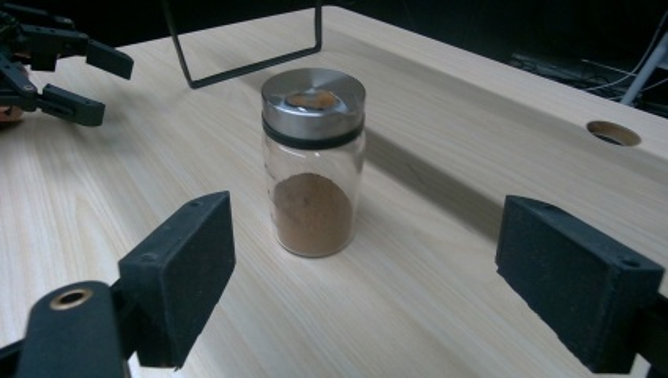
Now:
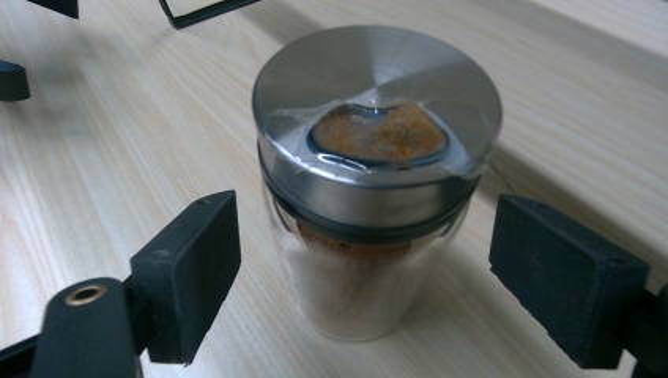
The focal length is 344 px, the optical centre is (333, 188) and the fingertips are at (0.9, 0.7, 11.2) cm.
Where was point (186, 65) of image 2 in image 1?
[201, 110]
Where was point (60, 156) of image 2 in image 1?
[114, 164]
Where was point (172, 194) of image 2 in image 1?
[194, 185]
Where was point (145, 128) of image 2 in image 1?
[173, 148]
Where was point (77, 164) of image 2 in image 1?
[126, 168]
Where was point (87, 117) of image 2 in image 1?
[131, 141]
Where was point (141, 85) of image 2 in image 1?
[168, 122]
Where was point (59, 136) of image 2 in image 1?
[112, 152]
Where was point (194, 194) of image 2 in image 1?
[210, 186]
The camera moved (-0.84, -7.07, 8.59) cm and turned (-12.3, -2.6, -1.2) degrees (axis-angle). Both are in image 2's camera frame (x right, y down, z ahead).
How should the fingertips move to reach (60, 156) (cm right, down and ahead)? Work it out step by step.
Match in image 1: (114, 164)
Lens distortion: small
Without the rotation = (114, 164) rotated by (12.3, 2.6, 1.2) degrees = (129, 85)
Disparity in y = 85 − 156 = -71 px
Pixels from centre = 85 − 188 = -103 px
Depth = (focal length × move down − pixels from centre × move ahead) ÷ disparity = (344 × (-7.07) − (-103) × 8.59) ÷ (-71) = (-2432.08 − (-884.77)) ÷ (-71) = -1547.31 ÷ (-71) = 21.8 cm
Right of the camera ≈ -17.5 cm
Down from the camera ≈ -2.0 cm
Offset = (right, down, depth) − fingertips = (-17.5, -2.0, 21.8) − (0.9, 0.7, 11.2) = (-18.4, -2.7, 10.6) cm
Between the fingers? no
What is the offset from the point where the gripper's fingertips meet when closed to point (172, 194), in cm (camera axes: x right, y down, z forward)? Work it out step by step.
Match in image 1: (194, 185)
Lens distortion: small
Without the rotation = (194, 185) rotated by (12.3, 2.6, 1.2) degrees = (209, 108)
Disparity in y = 108 − 194 = -86 px
Pixels from centre = 108 − 188 = -80 px
Depth = (focal length × move down − pixels from centre × move ahead) ÷ disparity = (344 × (-7.07) − (-80) × 8.59) ÷ (-86) = (-2432.08 − (-687.2)) ÷ (-86) = -1744.88 ÷ (-86) = 20.3 cm
Right of the camera = (x − centre x) × depth ÷ focal length = (172 − 333) × 20.3 ÷ 344 = -9.5 cm
Down from the camera = (y − centre y) × depth ÷ focal length = (194 − 188) × 20.3 ÷ 344 = 0.4 cm
Offset = (right, down, depth) − fingertips = (-9.5, 0.4, 20.3) − (0.9, 0.7, 11.2) = (-10.4, -0.3, 9.1) cm
Between the fingers? no
